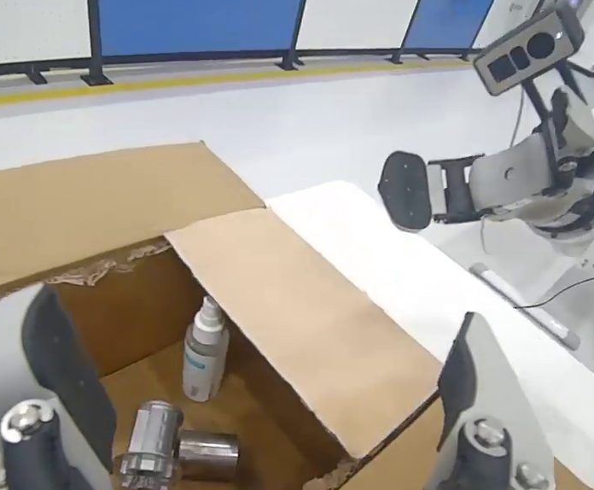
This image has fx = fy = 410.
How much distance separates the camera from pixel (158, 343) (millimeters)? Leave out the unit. 416
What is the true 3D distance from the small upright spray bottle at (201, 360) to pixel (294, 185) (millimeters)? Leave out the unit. 1735
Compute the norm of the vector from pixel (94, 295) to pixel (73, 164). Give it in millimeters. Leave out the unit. 132
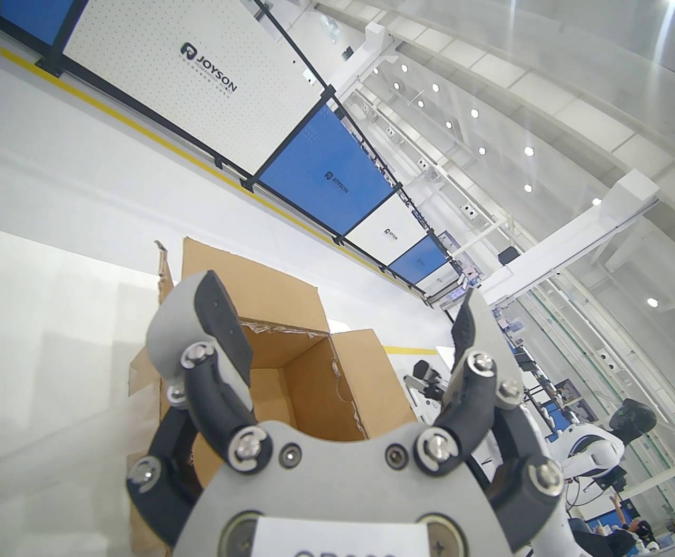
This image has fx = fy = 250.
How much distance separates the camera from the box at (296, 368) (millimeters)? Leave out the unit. 559
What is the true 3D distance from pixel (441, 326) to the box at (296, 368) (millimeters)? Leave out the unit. 6130
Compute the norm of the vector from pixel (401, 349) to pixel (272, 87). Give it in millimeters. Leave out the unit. 3022
